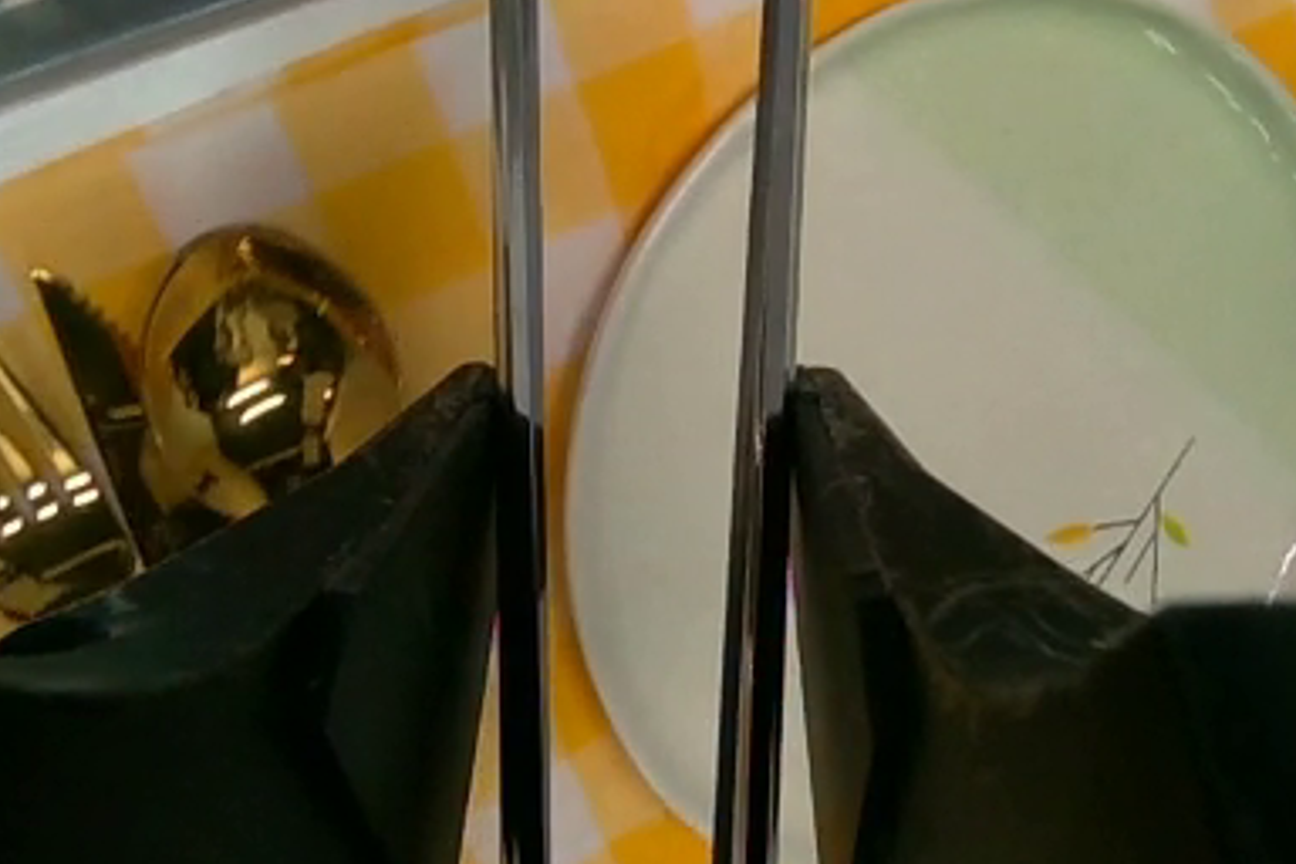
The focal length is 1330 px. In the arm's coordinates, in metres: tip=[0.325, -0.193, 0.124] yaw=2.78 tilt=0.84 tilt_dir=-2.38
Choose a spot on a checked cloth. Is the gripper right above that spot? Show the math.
Checked cloth: pixel (653, 48)
Going straight down, the gripper lands at: (425, 262)
Offset right in the picture ≈ 0.042 m
Offset up in the picture ≈ 0.038 m
Picture right, in the arm's axes = (cos(yaw), sin(yaw)) = (cos(2.78), sin(2.78)) = (-0.935, 0.354)
Picture up, in the arm's axes = (-sin(yaw), cos(yaw)) = (-0.354, -0.935)
Move = offset right × picture right + offset up × picture up = 0.042 × (-0.935, 0.354) + 0.038 × (-0.354, -0.935) = (-0.053, -0.021) m
Target = tip + move = (0.325, -0.193) + (-0.053, -0.021) = (0.272, -0.214) m
Distance to move = √((-0.053)² + (-0.021)²) = 0.057 m
Lined up (within 0.02 m)? 0.057 ≥ 0.02, so no
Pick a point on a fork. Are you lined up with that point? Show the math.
Fork: pixel (5, 470)
Going straight down, the gripper lands at: (425, 262)
Offset right in the picture ≈ -0.072 m
Offset up in the picture ≈ -0.031 m
Picture right, in the arm's axes = (cos(yaw), sin(yaw)) = (cos(2.78), sin(2.78)) = (-0.935, 0.354)
Picture up, in the arm's axes = (-sin(yaw), cos(yaw)) = (-0.354, -0.935)
Move = offset right × picture right + offset up × picture up = -0.072 × (-0.935, 0.354) + (-0.031) × (-0.354, -0.935) = (0.078, 0.003) m
Target = tip + move = (0.325, -0.193) + (0.078, 0.003) = (0.403, -0.190) m
Distance to move = √(0.078² + 0.003²) = 0.078 m
Lined up (within 0.02 m)? 0.078 ≥ 0.02, so no
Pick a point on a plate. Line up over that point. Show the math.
Plate: pixel (990, 335)
Going straight down, the gripper lands at: (425, 262)
Offset right in the picture ≈ 0.122 m
Offset up in the picture ≈ -0.024 m
Picture right, in the arm's axes = (cos(yaw), sin(yaw)) = (cos(2.78), sin(2.78)) = (-0.935, 0.354)
Picture up, in the arm's axes = (-sin(yaw), cos(yaw)) = (-0.354, -0.935)
Move = offset right × picture right + offset up × picture up = 0.122 × (-0.935, 0.354) + (-0.024) × (-0.354, -0.935) = (-0.106, 0.066) m
Target = tip + move = (0.325, -0.193) + (-0.106, 0.066) = (0.219, -0.127) m
Distance to move = √((-0.106)² + 0.066²) = 0.125 m
Lined up to begin with (within 0.02 m)? 0.125 ≥ 0.02, so no
